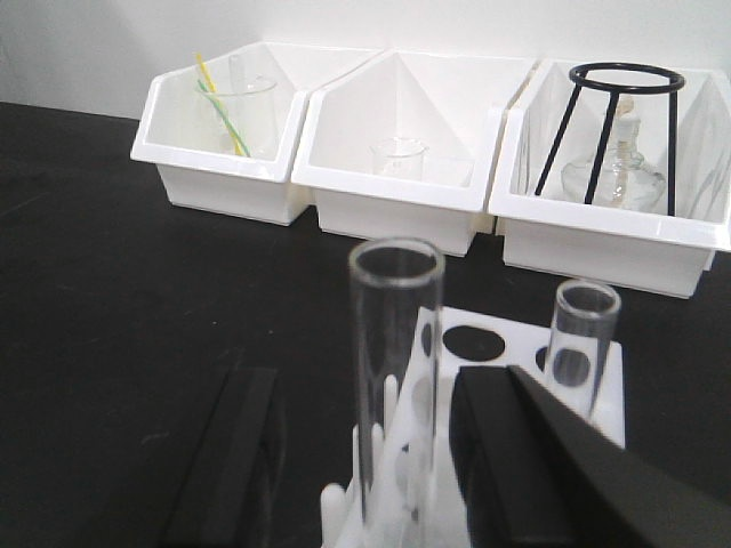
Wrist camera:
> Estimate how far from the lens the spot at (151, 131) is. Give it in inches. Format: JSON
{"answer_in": 19.9}
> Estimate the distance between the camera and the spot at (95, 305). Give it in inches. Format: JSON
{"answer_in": 15.9}
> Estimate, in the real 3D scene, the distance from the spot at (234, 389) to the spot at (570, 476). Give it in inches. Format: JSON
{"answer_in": 2.2}
